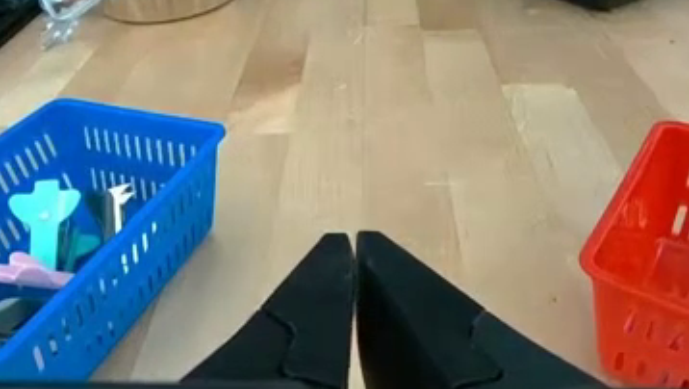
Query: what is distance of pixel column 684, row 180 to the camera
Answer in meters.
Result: 0.291 meters
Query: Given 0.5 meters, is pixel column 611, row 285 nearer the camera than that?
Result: yes
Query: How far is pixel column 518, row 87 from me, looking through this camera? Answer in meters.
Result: 0.444 meters
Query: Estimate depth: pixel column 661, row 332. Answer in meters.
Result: 0.224 meters
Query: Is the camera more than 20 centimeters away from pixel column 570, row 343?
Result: yes
